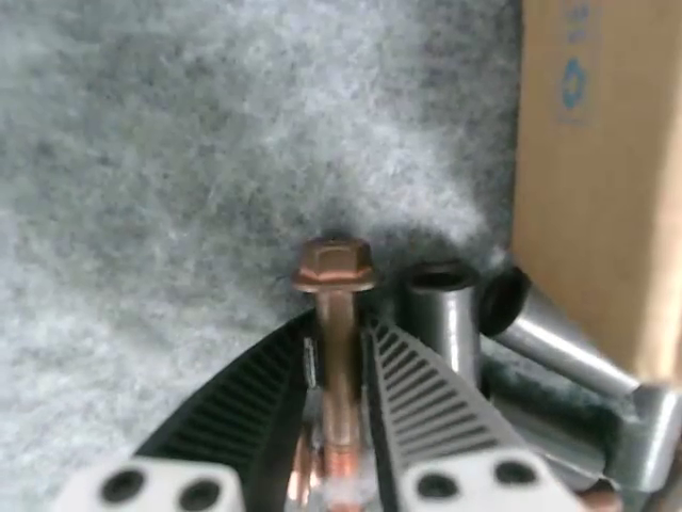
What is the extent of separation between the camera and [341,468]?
0.403ft

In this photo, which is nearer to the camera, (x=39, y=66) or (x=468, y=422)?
(x=468, y=422)

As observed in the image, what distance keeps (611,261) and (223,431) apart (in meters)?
0.08

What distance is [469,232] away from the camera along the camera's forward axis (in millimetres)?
136

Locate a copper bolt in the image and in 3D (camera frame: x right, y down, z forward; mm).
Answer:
(335, 271), at (-2, 4, 115)

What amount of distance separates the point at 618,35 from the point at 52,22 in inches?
5.07

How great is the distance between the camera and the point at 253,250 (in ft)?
0.45

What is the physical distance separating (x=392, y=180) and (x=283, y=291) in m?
0.04

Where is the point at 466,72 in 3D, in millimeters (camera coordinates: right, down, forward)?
(32, -47, 123)

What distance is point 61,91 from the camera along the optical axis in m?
0.13

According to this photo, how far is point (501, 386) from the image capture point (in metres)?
0.15

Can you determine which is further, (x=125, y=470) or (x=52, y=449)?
(x=52, y=449)

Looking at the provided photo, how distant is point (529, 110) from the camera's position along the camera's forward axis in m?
0.12

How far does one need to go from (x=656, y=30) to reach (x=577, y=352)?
82 mm

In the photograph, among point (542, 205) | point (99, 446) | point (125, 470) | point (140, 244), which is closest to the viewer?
point (125, 470)

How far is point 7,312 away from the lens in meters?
0.14

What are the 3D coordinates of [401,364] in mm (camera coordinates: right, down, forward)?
(13, 24, 106)

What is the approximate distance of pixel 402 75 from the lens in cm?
12.4
